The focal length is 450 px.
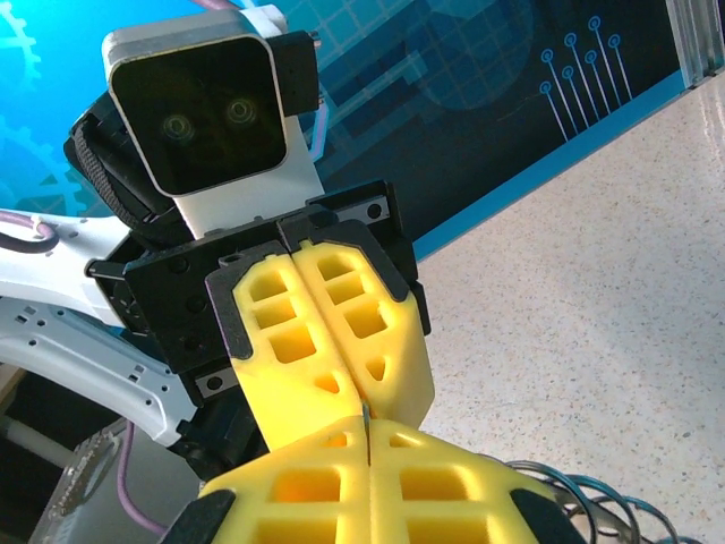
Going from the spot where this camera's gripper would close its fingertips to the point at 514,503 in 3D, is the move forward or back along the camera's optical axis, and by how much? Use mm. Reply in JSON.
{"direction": "back", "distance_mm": 34}

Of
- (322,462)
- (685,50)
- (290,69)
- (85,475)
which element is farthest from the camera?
(85,475)

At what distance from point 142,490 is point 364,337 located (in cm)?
71.0

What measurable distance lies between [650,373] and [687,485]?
0.09 meters

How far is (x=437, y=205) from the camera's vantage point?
0.73m

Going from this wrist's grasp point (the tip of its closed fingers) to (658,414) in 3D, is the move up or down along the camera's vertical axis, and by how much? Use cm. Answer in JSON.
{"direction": "down", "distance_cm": 7.3}

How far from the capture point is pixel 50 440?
1842mm

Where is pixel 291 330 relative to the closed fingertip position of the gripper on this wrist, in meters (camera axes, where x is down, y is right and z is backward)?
(-0.021, -0.020, -0.020)

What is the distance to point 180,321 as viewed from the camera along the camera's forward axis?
150mm

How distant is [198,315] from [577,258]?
464 millimetres

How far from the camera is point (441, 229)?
2.380 ft

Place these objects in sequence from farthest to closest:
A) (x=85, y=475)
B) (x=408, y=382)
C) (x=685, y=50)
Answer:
1. (x=85, y=475)
2. (x=685, y=50)
3. (x=408, y=382)

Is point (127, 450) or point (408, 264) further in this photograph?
point (127, 450)

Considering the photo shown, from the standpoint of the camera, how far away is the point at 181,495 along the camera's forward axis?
60.1 centimetres

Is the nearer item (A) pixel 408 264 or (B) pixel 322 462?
(B) pixel 322 462

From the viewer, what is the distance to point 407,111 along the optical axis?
2.119ft

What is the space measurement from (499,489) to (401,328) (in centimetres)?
5.2

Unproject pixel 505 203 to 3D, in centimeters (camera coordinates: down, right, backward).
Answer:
(-11.2, 21.6, -67.6)

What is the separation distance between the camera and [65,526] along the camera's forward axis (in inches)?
28.17

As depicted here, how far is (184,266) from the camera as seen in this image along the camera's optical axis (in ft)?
0.48

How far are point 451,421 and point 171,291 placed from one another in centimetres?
36.4

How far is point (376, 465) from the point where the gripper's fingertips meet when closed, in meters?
0.02

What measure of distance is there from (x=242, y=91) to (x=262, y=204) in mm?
42

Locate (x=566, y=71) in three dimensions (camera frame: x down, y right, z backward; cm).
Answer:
(-30.1, 29.8, -64.6)

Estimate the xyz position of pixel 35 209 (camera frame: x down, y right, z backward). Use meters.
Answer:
(-0.099, -0.482, -0.644)

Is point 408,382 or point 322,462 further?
point 408,382

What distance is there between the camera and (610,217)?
520 millimetres
